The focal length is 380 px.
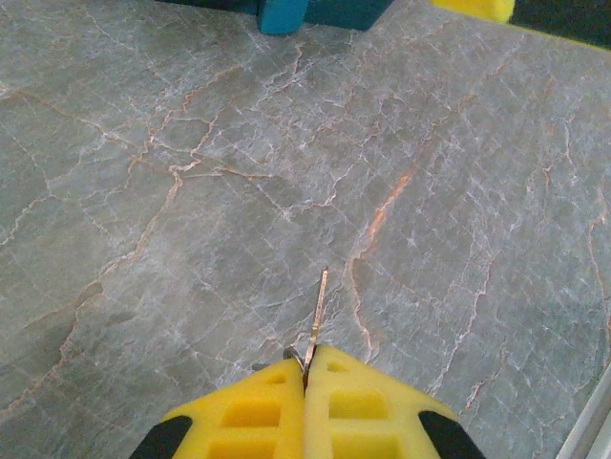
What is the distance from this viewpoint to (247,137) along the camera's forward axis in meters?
0.181

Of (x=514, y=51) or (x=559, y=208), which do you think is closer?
(x=559, y=208)

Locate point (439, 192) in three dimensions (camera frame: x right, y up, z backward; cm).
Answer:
(8.7, 2.4, -23.6)

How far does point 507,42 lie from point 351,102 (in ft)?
0.679

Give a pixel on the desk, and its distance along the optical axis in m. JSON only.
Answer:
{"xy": [144, 191], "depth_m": 0.152}

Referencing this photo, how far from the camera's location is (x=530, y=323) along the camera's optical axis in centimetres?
24.6

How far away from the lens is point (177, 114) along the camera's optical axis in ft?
0.548

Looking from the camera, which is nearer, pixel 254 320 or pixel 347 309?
pixel 254 320

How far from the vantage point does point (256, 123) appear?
0.185 meters

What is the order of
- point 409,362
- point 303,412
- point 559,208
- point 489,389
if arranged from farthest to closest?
point 559,208
point 489,389
point 409,362
point 303,412

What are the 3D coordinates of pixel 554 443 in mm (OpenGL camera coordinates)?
(155, -130, -227)

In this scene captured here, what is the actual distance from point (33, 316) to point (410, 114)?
224 millimetres

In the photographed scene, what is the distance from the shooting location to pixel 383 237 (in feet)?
0.672

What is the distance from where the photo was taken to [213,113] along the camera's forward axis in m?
0.176

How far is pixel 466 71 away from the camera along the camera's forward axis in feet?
0.936

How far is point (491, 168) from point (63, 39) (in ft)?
0.864

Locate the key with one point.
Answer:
(320, 306)

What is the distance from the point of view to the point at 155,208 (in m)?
0.153

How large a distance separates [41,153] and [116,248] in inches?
1.74
